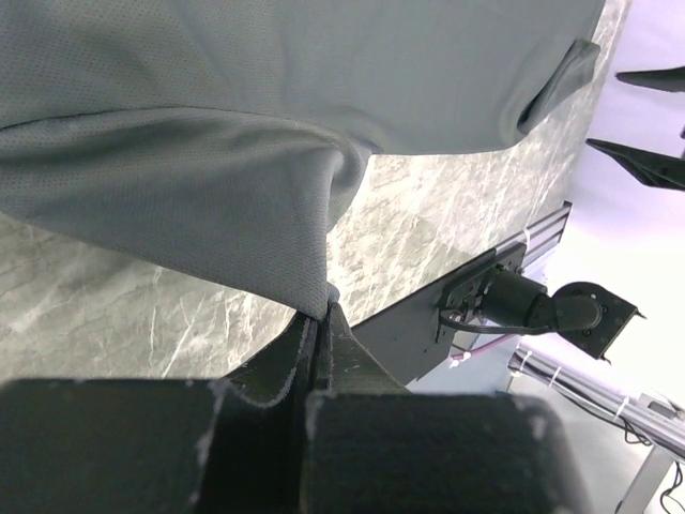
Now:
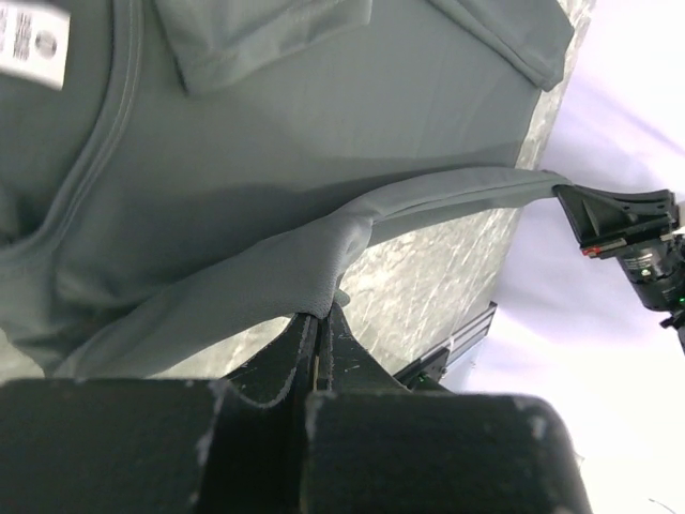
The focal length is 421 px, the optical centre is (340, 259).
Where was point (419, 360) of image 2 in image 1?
[493, 250]
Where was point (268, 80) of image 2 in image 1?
out of view
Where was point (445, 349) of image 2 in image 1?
[521, 244]
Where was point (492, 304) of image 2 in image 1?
[567, 204]
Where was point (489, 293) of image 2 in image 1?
[565, 186]
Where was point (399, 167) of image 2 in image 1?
out of view
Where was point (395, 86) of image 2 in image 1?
out of view
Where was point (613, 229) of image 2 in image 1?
out of view
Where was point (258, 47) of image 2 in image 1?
out of view
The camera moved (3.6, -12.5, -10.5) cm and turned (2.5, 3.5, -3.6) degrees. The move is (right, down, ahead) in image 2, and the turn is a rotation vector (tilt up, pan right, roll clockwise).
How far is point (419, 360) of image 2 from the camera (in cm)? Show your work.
Same point in image 1: (493, 250)
Lens distortion: small
Without the rotation = (493, 250) rotated by (-2.5, -3.5, 3.6) degrees = (464, 277)
Parallax in y = 277 - 360 = -83 px
Pixels from centre = 277 - 259 = 18 px
Depth = (focal length * move down - pixels from centre * move ahead) / parallax = (421 * (-12.5) - 18 * (-10.5)) / (-83) = (-5262.5 - (-189)) / (-83) = -5073.5 / (-83) = 61.1 cm
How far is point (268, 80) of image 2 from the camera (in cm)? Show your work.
Same point in image 1: out of view, so can't triangulate
Depth by eye ~ 23.8 cm
